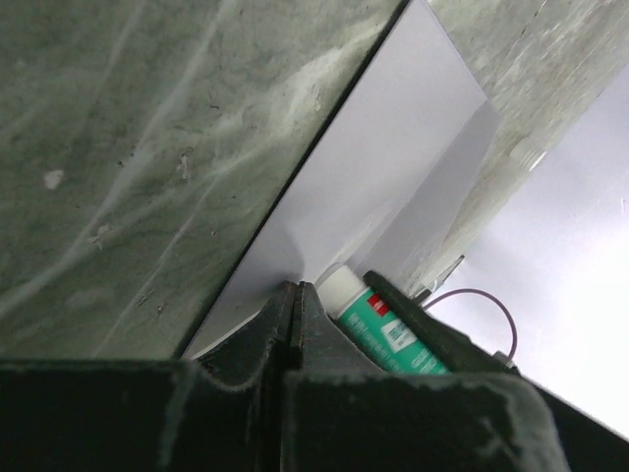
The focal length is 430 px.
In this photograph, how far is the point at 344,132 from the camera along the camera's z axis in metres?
0.106

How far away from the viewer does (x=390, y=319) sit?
16.6cm

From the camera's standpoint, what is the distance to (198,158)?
2.86 inches

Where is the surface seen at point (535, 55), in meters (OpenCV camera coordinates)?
(0.101, -0.082, 0.193)

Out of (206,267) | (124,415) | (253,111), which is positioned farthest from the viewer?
(206,267)

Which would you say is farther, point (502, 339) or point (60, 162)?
point (502, 339)

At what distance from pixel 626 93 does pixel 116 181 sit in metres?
0.815

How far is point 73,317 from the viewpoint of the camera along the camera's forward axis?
0.252ft

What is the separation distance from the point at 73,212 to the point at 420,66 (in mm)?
91

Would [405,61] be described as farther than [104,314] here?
Yes

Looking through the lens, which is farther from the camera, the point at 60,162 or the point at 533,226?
the point at 533,226

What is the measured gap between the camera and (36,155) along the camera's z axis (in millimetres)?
51

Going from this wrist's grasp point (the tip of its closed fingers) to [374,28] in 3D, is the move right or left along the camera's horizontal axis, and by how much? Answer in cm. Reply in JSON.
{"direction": "right", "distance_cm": 1.9}

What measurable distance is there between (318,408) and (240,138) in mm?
57

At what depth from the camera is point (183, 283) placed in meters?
0.098

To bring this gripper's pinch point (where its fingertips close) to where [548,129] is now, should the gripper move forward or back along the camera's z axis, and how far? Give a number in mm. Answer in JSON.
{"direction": "forward", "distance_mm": 286}

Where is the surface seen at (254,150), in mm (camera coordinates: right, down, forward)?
(-12, -17, 83)

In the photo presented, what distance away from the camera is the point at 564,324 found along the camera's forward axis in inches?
30.01

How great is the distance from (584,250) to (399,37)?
2.542ft

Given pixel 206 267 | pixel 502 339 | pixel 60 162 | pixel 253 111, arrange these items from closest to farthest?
1. pixel 60 162
2. pixel 253 111
3. pixel 206 267
4. pixel 502 339

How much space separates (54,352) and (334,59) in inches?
3.05

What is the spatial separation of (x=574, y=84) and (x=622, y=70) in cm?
42.4

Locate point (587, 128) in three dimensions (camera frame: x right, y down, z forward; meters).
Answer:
(0.447, -0.176, 0.691)

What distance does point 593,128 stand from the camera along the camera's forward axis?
687mm

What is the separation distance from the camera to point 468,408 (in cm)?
3.2

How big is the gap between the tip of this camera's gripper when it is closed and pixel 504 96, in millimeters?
140

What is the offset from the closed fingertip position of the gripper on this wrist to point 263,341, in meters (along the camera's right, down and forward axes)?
(-0.004, 0.004, -0.060)
